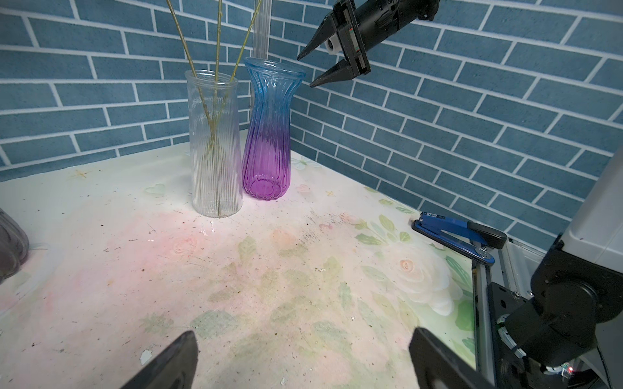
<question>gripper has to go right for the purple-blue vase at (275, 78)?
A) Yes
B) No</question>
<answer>B)</answer>
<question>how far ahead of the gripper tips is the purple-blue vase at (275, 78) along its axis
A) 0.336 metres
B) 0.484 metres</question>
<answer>A)</answer>
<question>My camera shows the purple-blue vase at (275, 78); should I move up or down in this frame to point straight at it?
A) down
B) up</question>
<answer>B)</answer>
